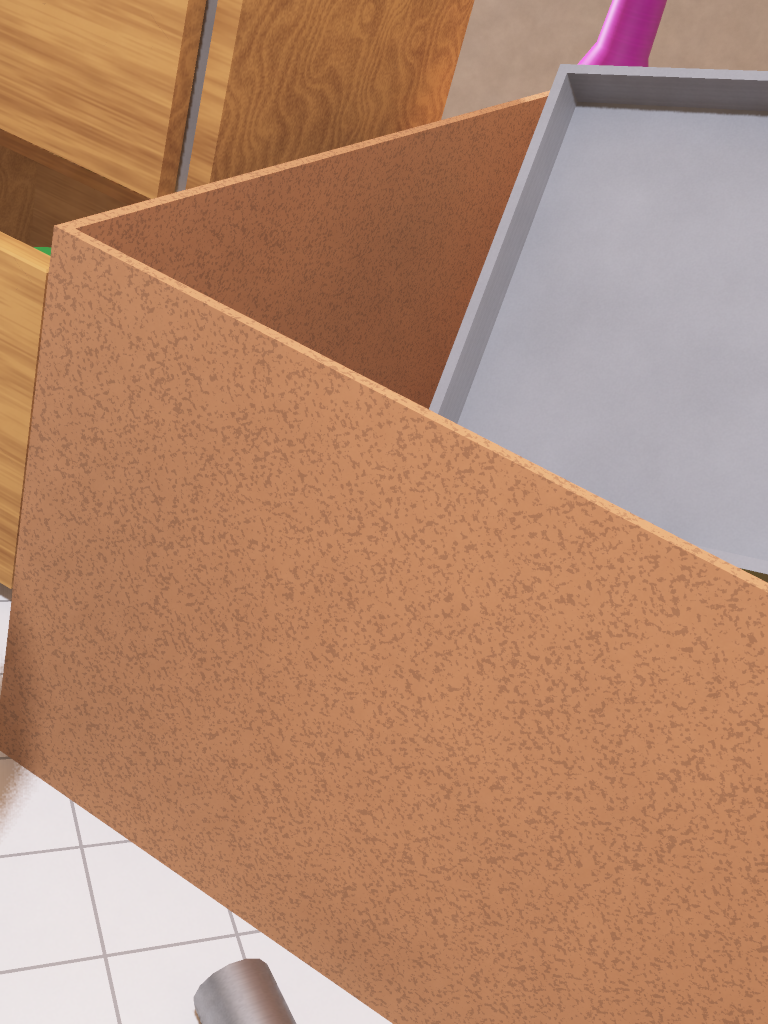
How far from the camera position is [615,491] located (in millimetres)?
400

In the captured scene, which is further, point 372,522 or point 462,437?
point 372,522

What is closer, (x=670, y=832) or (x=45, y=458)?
(x=670, y=832)

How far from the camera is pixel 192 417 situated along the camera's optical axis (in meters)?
0.368

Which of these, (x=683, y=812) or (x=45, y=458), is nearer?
(x=683, y=812)

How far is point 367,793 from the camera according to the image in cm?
39.1

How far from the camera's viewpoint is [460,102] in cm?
347.1

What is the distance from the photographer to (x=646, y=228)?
43.3cm

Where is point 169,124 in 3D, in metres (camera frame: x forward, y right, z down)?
(0.487, -0.085, -0.153)

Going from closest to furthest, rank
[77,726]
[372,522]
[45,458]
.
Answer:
[372,522], [45,458], [77,726]

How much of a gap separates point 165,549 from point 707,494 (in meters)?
0.173

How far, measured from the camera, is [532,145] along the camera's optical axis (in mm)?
445

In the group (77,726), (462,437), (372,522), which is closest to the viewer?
(462,437)

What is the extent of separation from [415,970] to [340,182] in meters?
0.302

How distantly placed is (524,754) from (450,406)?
0.129 metres

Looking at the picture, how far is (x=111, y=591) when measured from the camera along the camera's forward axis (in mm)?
415

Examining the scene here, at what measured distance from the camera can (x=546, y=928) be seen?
1.231 feet

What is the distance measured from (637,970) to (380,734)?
10.2cm

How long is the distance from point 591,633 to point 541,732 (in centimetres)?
3.8

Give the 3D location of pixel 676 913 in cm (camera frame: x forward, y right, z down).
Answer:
(34.8, 8.3, 11.3)

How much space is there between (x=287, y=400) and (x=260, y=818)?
15.6 cm

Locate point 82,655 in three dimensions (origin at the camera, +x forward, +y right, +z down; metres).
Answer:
(0.436, -0.107, 0.051)

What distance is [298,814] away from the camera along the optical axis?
41.1 centimetres
